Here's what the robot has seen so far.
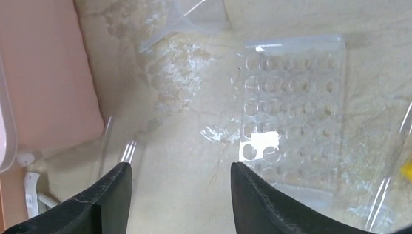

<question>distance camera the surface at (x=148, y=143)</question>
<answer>The camera is 37.7 cm from the surface at (x=148, y=143).</answer>
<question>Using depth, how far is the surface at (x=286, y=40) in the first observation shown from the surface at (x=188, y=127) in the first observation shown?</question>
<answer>Roughly 13.1 cm.</answer>
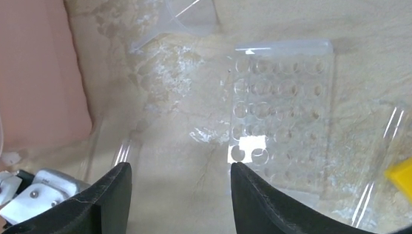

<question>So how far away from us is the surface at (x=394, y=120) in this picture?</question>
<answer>Depth: 25.8 cm.</answer>
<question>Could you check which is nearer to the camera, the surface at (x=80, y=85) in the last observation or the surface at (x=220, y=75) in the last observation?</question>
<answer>The surface at (x=220, y=75) in the last observation, by the look of it.</answer>
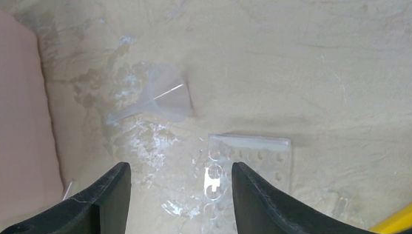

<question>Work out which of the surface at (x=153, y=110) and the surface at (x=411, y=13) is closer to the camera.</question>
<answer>The surface at (x=411, y=13) is in front.</answer>
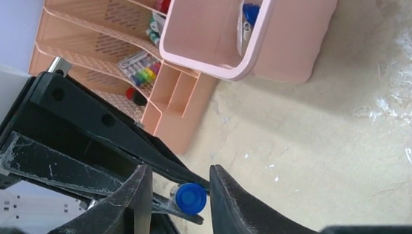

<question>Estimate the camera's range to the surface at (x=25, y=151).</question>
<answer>17.4 cm or so.</answer>
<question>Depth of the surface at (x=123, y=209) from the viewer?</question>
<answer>8.7 cm.</answer>
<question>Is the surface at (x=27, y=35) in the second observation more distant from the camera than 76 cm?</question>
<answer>nope</answer>
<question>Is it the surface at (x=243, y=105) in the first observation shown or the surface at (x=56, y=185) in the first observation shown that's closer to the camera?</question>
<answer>Closer: the surface at (x=243, y=105) in the first observation shown</answer>
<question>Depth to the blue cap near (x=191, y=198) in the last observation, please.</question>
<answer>It's roughly 13.6 cm from the lens.</answer>
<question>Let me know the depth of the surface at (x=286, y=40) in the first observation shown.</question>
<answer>Its depth is about 29.6 cm.</answer>
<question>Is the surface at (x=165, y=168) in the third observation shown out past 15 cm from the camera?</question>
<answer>yep</answer>
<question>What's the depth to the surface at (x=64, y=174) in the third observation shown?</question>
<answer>Its depth is about 40.6 cm.</answer>
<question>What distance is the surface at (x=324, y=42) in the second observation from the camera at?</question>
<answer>Somewhere near 28.1 cm.</answer>
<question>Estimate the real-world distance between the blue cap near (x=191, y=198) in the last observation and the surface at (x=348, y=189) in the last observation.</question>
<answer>Straight line: 32.1 cm.</answer>
